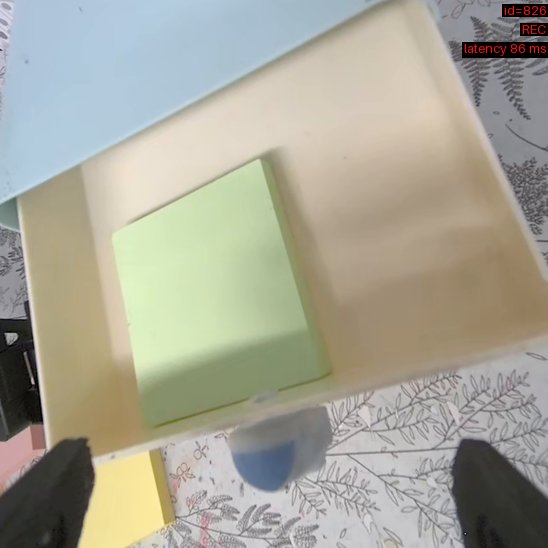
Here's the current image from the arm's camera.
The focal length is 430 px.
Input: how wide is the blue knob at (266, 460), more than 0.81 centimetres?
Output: yes
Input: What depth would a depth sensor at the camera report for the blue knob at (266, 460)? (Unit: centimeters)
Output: approximately 12.1 centimetres
